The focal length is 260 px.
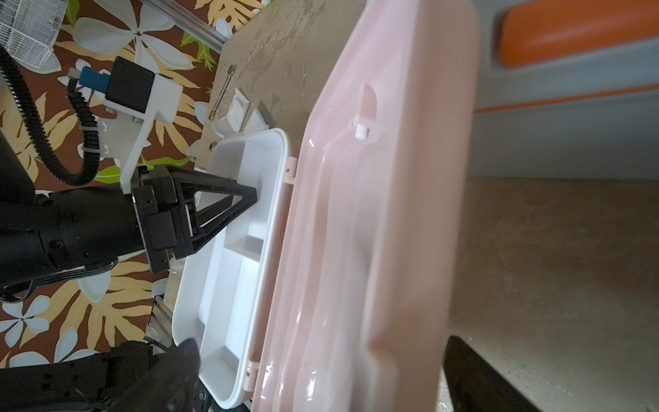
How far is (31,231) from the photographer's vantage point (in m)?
0.168

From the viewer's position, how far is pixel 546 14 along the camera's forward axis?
0.088 m

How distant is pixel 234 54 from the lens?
69.1 cm

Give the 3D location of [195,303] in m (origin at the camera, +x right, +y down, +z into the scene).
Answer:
(-0.147, 0.099, 0.284)

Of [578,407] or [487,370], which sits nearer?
[487,370]

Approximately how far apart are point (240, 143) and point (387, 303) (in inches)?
9.73

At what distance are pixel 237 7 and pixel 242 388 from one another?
0.819 meters

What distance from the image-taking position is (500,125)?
0.133 m

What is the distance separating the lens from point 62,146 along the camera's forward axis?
0.571 meters

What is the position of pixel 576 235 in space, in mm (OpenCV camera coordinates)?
(170, 19, 191)

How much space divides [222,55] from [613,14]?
0.853m

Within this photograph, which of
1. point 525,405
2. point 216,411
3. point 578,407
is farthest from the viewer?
point 216,411

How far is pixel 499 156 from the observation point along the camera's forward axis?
0.178 metres

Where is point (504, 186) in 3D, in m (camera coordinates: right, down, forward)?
(0.144, -0.015, 0.225)

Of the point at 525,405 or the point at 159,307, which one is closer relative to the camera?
the point at 525,405

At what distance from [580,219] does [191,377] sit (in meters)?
0.247

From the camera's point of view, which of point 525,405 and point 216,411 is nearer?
point 525,405

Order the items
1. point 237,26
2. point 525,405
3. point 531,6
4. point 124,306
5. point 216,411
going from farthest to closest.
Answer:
point 237,26
point 124,306
point 216,411
point 531,6
point 525,405

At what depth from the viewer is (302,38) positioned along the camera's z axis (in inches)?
18.92

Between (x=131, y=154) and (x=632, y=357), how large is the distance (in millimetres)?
351

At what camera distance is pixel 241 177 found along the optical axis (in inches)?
11.17

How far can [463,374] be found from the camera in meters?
0.085

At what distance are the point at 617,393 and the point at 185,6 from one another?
100.9cm
